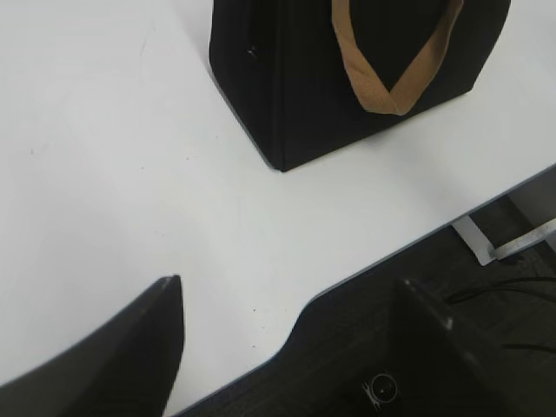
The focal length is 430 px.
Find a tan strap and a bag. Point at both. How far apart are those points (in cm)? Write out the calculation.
Tan strap: at (375, 97), depth: about 34.2 cm
Bag: at (317, 76), depth: about 31.8 cm
Difference across the image: about 5.0 cm
Depth difference = 34.2 - 31.8 = 2.4 cm
Straight-line distance = sqrt(difference across the image^2 + depth difference^2) = sqrt(5.0^2 + 2.4^2) = 5.5 cm
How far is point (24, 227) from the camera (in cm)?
34.3
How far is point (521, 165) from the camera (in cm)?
40.8
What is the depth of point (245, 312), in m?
0.32
